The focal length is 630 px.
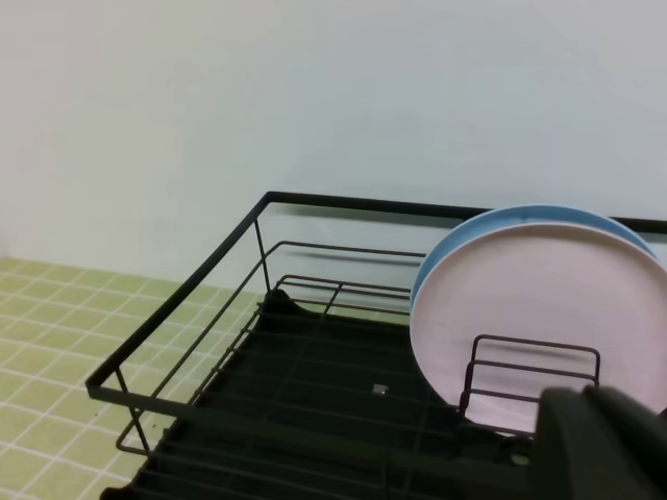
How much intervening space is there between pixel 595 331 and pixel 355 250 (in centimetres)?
25.0

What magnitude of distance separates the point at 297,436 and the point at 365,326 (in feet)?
0.891

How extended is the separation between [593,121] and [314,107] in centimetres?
23.0

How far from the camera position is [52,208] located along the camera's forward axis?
749 mm

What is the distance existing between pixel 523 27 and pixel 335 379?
0.327 metres

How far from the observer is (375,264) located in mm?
638

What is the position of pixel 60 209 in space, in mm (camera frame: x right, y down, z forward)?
(-305, -68, 746)

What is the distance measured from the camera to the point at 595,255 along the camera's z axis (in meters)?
0.414

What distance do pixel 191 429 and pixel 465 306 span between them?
0.253 metres

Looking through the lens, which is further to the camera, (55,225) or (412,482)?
(55,225)

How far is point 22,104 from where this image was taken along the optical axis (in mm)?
670

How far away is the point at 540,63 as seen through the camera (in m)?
0.484

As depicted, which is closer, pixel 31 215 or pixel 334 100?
pixel 334 100

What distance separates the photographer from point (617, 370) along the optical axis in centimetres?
45.3

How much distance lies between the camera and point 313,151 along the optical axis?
589 mm

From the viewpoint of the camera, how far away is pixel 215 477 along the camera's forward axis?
494mm

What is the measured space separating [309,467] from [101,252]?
16.32 inches

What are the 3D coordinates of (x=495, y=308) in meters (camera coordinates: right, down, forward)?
(0.126, 0.030, 0.463)

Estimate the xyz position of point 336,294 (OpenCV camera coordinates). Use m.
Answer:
(0.014, 0.027, 0.656)

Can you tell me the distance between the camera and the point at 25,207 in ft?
2.499
